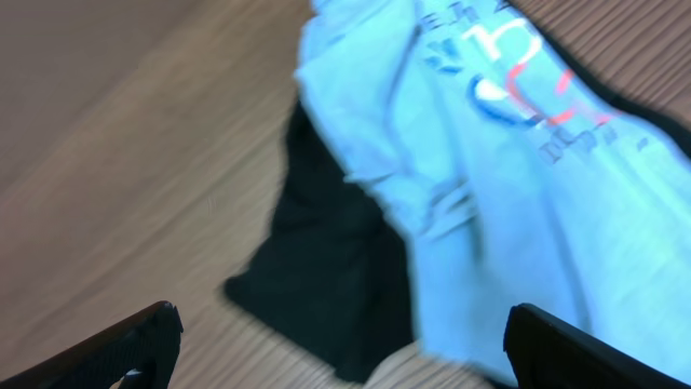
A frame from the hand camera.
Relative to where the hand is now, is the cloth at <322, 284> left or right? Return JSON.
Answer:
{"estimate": "left"}
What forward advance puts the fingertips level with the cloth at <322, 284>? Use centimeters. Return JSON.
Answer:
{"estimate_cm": 15.7}
